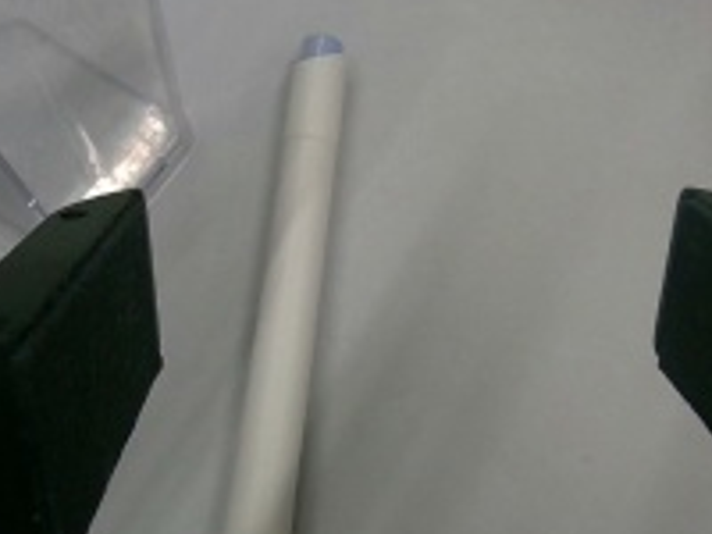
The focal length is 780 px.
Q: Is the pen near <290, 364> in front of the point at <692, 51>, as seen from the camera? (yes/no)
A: yes
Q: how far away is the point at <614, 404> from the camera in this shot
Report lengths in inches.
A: 6.8 in
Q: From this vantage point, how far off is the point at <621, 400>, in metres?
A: 0.172 m
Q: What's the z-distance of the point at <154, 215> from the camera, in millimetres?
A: 180 mm
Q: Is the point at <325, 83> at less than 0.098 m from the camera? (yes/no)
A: no
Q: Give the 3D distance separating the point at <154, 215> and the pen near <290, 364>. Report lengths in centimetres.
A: 5.1 cm
